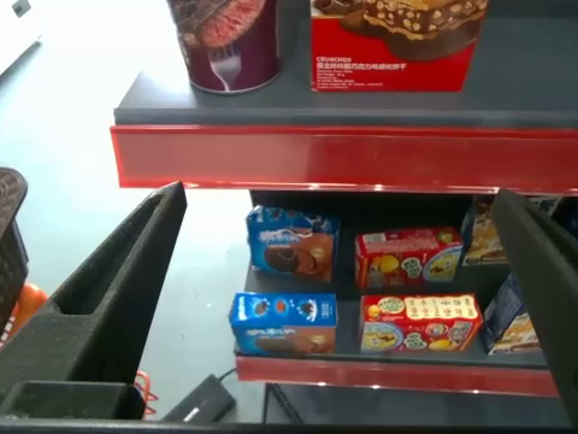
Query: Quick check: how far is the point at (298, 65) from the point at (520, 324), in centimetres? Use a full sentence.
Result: In the real scene, the point at (298, 65) and the point at (520, 324) are separated by 41.2 centimeters, point to point.
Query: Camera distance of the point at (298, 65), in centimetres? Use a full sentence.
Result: Along the camera's viewing axis, the point at (298, 65) is 27.5 centimeters out.
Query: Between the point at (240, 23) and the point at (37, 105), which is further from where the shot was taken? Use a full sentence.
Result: Of the point at (37, 105) and the point at (240, 23), the camera is farther from the point at (37, 105).
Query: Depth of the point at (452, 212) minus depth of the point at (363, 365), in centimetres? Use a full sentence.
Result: Taking the point at (363, 365) as the reference, the point at (452, 212) is farther away by 9.3 centimeters.
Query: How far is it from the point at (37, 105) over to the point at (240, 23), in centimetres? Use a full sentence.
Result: Between the point at (37, 105) and the point at (240, 23), the distance is 245.7 centimeters.
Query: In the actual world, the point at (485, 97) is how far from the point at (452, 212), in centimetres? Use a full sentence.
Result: The distance separating the point at (485, 97) and the point at (452, 212) is roughly 41.7 centimeters.
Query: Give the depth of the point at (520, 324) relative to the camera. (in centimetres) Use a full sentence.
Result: From the viewpoint of this photo, the point at (520, 324) is 46.6 centimeters away.
